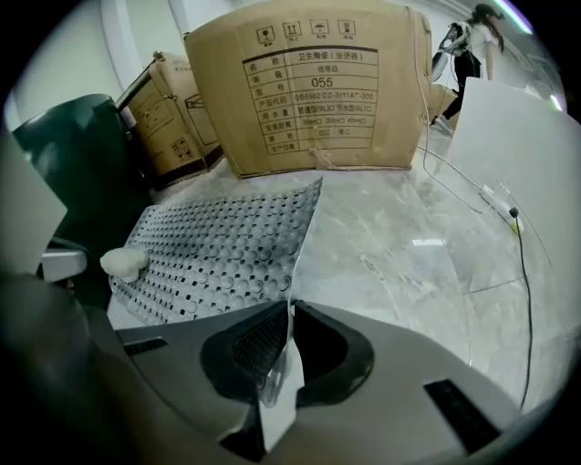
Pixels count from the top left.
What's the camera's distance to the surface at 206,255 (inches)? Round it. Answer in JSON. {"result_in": 10}
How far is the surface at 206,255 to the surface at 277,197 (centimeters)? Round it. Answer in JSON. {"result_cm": 20}
